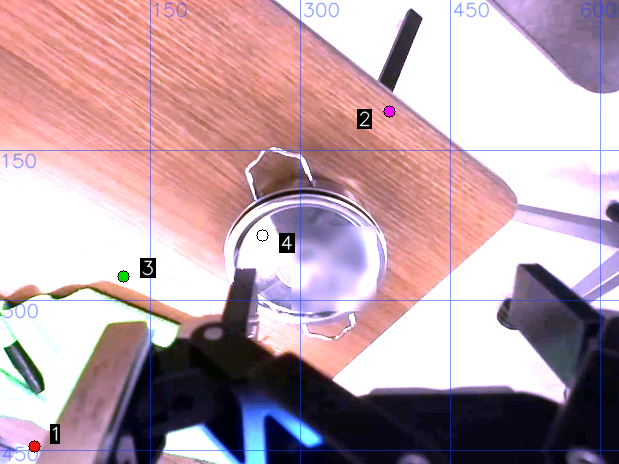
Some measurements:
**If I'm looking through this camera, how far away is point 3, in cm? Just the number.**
34.1

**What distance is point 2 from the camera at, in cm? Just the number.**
27.3

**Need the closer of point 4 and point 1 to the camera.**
point 4

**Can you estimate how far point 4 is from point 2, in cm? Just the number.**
10.4

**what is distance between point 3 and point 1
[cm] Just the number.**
22.5

